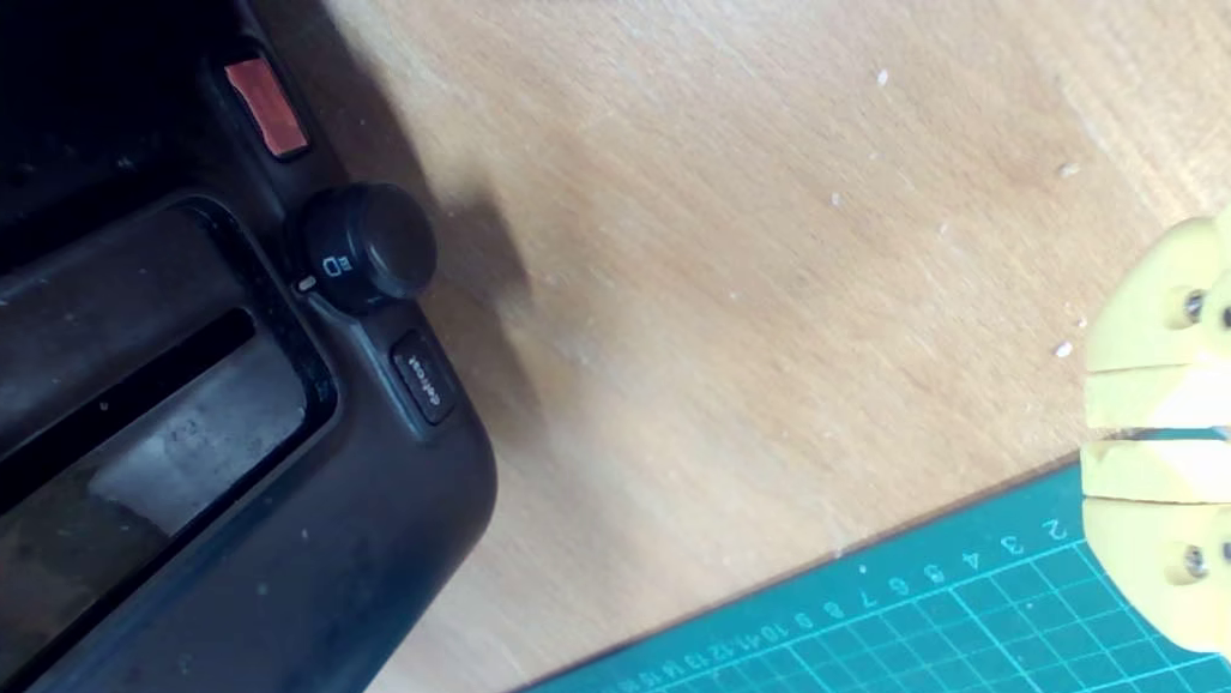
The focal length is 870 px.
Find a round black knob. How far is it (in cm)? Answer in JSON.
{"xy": [369, 237], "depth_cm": 26.2}
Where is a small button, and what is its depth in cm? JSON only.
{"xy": [417, 363], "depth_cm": 30.4}
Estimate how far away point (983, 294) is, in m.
0.269
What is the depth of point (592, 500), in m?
0.381
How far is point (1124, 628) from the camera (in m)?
0.305
